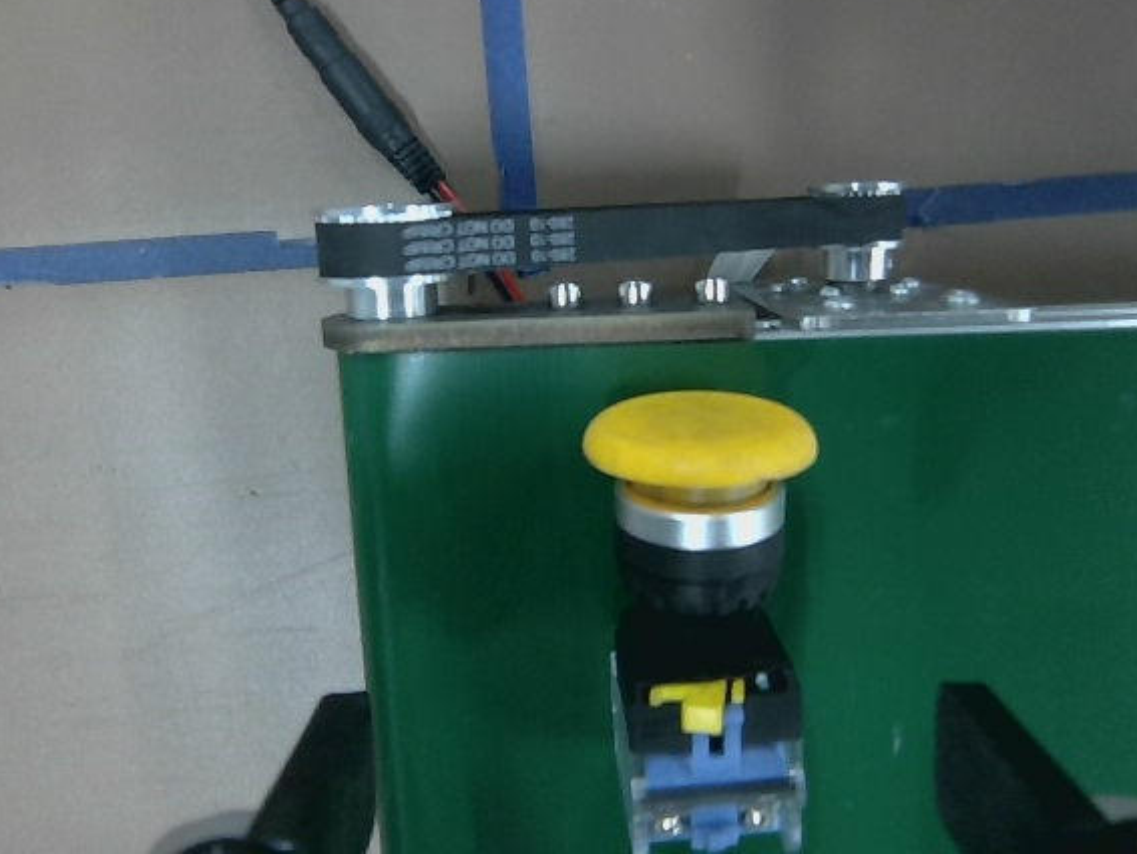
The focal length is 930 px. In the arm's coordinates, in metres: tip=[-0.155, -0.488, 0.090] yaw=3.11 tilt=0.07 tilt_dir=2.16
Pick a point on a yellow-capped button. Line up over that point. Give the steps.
Yellow-capped button: at (663, 441)
Where the gripper would land: (646, 709)
Error right in the picture ≈ 0.005 m
Error up in the picture ≈ 0.045 m
Picture right, in the arm's axes = (cos(yaw), sin(yaw)) = (cos(3.11), sin(3.11)) = (-1.000, 0.032)
Picture up, in the arm's axes = (-sin(yaw), cos(yaw)) = (-0.032, -1.000)
Move = error right × picture right + error up × picture up = 0.005 × (-1.000, 0.032) + 0.045 × (-0.032, -1.000) = (-0.006, -0.045) m
New position = tip + move = (-0.155, -0.488) + (-0.006, -0.045) = (-0.161, -0.533) m
Distance to move = √((-0.006)² + (-0.045)²) = 0.045 m
Lined up to begin with (within 0.02 m)? 0.045 ≥ 0.02, so no
